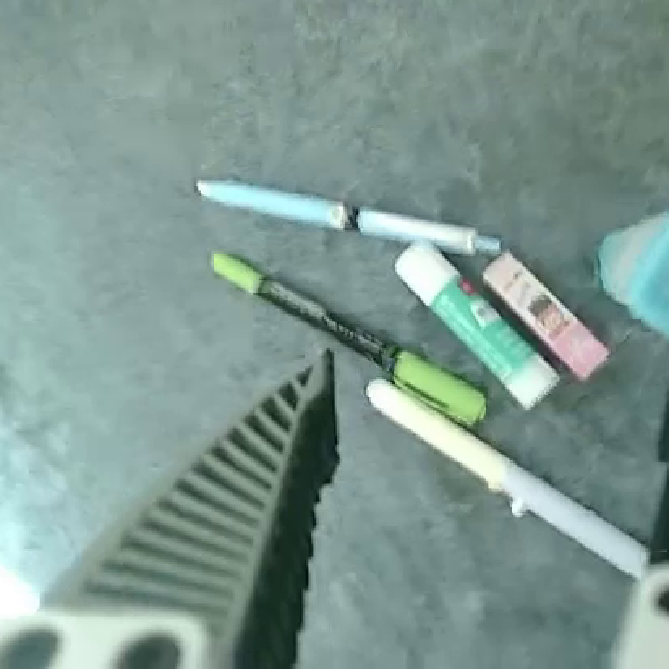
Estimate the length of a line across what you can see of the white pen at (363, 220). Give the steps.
Actual size ≈ 14.7 cm
Edges: (196, 186), (499, 248)
Size in pixels = √((499 − 196)² + (248 − 186)²) = 309 px
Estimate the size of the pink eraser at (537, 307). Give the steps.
Actual size ≈ 6.0 cm
Edges: (492, 262), (596, 366)
Size in pixels = √((596 − 492)² + (366 − 262)²) = 147 px
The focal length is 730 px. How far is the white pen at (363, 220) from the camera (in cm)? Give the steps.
Depth = focal length × actual size ÷ size in pixels = 730 × 14.7 ÷ 309 = 34.7 cm
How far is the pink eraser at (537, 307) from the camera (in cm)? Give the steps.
Depth = focal length × actual size ÷ size in pixels = 730 × 6.0 ÷ 147 = 29.8 cm
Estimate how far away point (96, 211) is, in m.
0.359
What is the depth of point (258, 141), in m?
0.349
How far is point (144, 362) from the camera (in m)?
0.339
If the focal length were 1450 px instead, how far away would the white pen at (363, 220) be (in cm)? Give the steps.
Depth = focal length × actual size ÷ size in pixels = 1450 × 14.7 ÷ 309 = 69.0 cm
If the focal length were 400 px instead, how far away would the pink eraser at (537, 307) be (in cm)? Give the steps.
Depth = focal length × actual size ÷ size in pixels = 400 × 6.0 ÷ 147 = 16.3 cm
